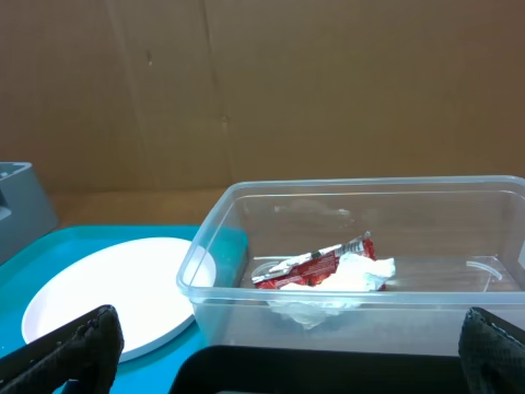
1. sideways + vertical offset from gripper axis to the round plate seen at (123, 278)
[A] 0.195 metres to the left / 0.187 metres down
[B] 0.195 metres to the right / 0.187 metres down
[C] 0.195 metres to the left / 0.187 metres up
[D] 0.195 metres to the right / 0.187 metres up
[A]
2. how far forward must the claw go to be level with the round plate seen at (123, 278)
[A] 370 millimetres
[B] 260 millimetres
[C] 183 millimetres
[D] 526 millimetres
[B]
